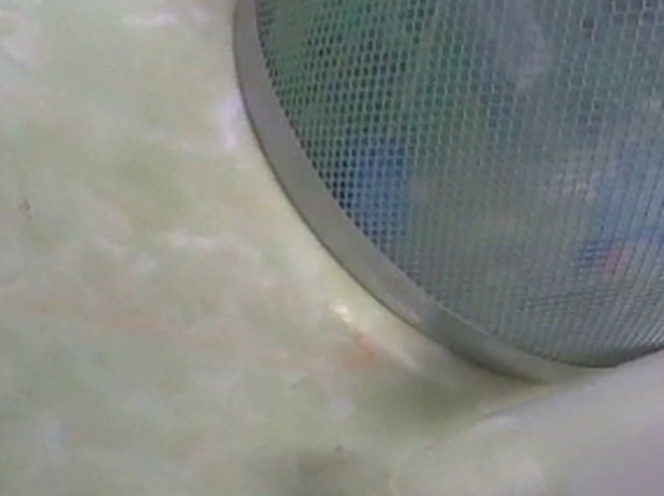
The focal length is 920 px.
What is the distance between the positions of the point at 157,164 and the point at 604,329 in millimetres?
143

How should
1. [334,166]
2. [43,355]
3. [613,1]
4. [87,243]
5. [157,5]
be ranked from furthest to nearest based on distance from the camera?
[157,5], [334,166], [87,243], [43,355], [613,1]

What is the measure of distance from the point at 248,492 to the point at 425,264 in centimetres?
8.5

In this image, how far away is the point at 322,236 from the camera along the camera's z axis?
0.29 meters

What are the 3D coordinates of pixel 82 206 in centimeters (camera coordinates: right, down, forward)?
(-6.5, -1.1, 25.6)

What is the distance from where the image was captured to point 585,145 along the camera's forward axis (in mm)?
223

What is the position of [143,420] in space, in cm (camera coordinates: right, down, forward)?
(-4.6, 4.3, 23.4)

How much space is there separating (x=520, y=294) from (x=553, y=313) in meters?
0.01

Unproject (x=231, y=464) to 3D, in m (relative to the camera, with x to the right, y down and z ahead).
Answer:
(-0.025, 0.056, 0.239)

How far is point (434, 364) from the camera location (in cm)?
29.1

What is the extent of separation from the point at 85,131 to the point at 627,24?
15.1 cm

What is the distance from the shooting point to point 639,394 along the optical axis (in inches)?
10.18

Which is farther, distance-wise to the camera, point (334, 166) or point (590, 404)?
point (334, 166)

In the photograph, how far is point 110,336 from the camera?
0.789 ft

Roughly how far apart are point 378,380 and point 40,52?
134 millimetres

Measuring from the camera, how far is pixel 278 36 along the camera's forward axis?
290mm

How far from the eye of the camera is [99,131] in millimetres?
271

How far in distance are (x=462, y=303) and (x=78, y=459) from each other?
119 mm

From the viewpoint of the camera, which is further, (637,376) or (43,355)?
(637,376)

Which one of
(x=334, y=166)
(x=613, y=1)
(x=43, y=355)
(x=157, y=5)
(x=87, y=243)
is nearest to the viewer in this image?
(x=613, y=1)

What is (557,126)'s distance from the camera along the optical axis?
225 millimetres

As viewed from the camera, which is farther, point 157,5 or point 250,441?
point 157,5

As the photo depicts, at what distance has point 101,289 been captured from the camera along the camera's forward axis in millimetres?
246
